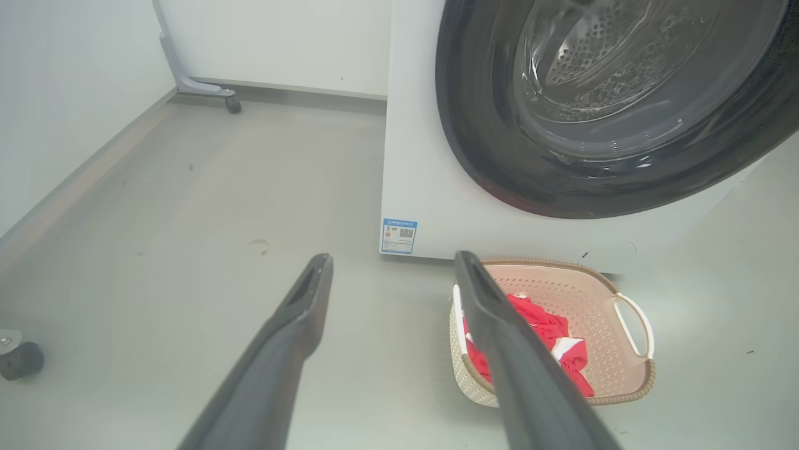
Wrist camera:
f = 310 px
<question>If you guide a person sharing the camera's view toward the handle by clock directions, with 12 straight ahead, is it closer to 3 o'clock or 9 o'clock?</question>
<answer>3 o'clock.</answer>
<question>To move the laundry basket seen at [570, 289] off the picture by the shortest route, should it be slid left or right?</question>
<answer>Right.</answer>
